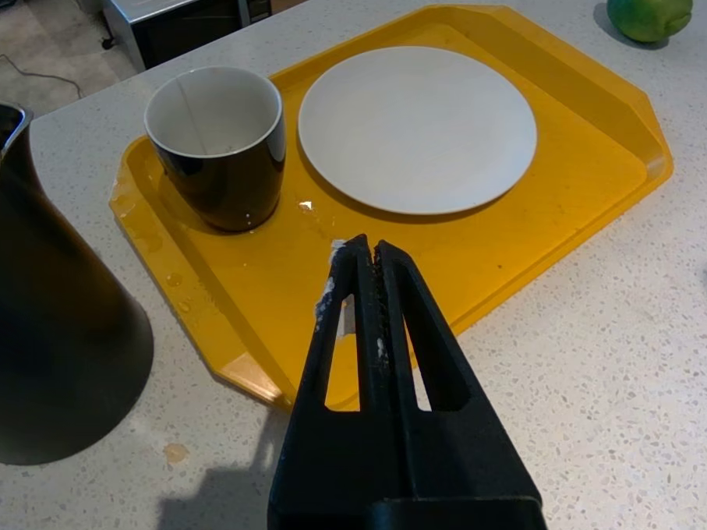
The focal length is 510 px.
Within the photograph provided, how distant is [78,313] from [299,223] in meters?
0.189

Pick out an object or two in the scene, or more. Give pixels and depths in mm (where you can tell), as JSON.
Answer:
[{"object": "white plate", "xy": [415, 127], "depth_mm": 457}, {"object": "mug", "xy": [217, 142]}, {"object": "yellow tray", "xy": [526, 247], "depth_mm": 401}]

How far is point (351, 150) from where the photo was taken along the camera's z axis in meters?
0.438

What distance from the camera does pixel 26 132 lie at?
0.714 feet

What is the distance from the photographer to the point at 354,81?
0.479 metres

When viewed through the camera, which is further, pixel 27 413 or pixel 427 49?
pixel 427 49

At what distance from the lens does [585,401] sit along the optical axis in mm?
338

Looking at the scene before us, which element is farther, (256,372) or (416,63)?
(416,63)

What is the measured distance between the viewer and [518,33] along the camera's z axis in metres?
0.507

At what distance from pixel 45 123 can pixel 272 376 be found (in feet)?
1.111

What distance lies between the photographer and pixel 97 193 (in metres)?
0.417

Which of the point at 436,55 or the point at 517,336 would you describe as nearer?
the point at 517,336

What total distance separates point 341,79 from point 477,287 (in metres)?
0.238

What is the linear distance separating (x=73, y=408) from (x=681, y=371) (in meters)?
0.392

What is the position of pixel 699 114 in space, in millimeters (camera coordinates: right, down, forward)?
(326, -142, 493)

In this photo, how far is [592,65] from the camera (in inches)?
18.92

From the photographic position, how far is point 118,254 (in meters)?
0.385

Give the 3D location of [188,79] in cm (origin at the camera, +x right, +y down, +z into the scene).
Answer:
(-11.6, -13.0, 34.8)
